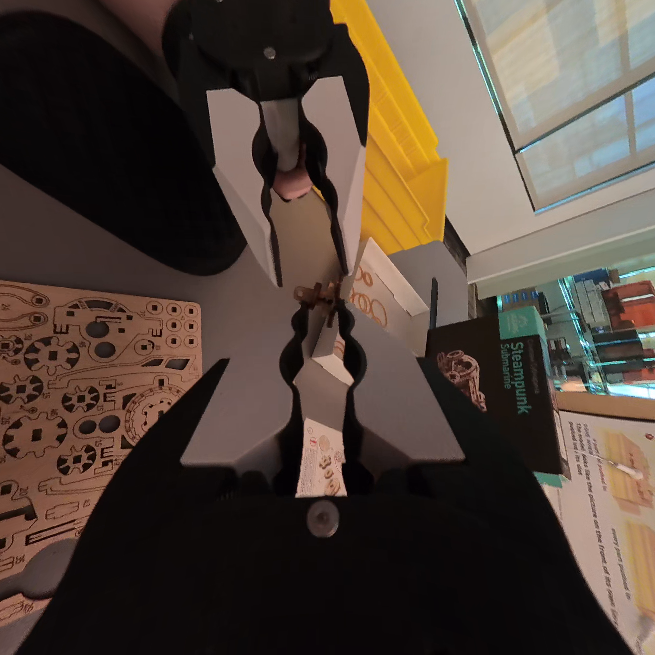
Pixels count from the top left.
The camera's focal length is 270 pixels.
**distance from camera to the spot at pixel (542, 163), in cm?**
about 242.0 centimetres

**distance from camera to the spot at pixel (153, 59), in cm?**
about 23.8 centimetres

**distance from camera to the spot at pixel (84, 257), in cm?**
about 17.8 centimetres

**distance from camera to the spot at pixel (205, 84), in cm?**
about 13.8 centimetres

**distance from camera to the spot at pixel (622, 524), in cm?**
about 27.7 centimetres

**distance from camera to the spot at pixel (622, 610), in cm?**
about 24.9 centimetres

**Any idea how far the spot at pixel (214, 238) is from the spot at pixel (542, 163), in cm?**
about 326.0 centimetres

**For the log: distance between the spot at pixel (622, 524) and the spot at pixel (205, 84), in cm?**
about 50.0 centimetres

